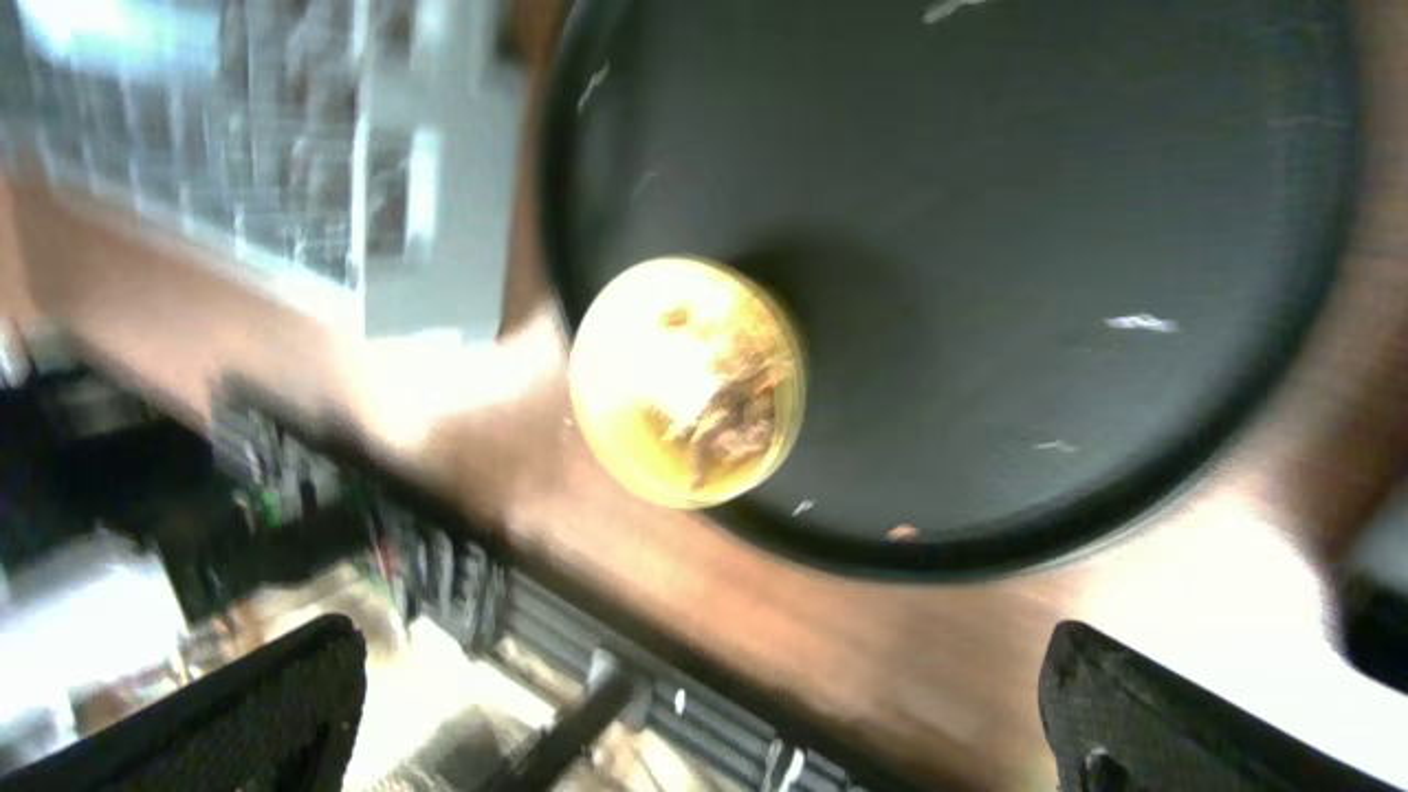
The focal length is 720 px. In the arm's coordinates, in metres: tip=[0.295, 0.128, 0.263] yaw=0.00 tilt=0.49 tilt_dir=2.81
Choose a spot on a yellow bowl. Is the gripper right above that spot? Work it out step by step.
Yellow bowl: at (628, 366)
Spot straight below the gripper: (967, 329)
Gap right in the picture ≈ -0.174 m
Gap up in the picture ≈ -0.033 m
Picture right, in the arm's axes = (cos(yaw), sin(yaw)) = (cos(0.00), sin(0.00)) = (1.000, 0.000)
Picture up, in the arm's axes = (-sin(yaw), cos(yaw)) = (0.000, 1.000)
Move = gap right · picture right + gap up · picture up = -0.174 · (1.000, 0.000) + (-0.033) · (0.000, 1.000) = (-0.174, -0.033) m
New position = tip + move = (0.295, 0.128) + (-0.174, -0.033) = (0.121, 0.095) m
Length of the move = √((-0.174)² + (-0.033)²) = 0.177 m
Lined up (within 0.02 m)? 0.177 ≥ 0.02, so no
